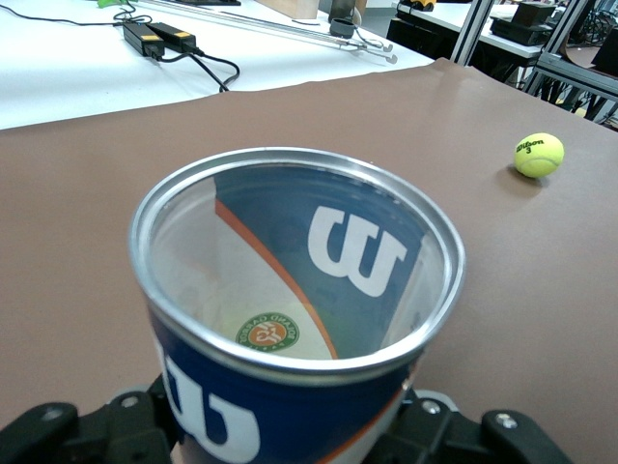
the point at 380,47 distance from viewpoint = 1010 mm
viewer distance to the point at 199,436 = 101 mm
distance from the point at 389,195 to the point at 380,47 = 1020 mm
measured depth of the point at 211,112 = 570 mm
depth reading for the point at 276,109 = 614 mm
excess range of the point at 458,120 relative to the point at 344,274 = 557 mm
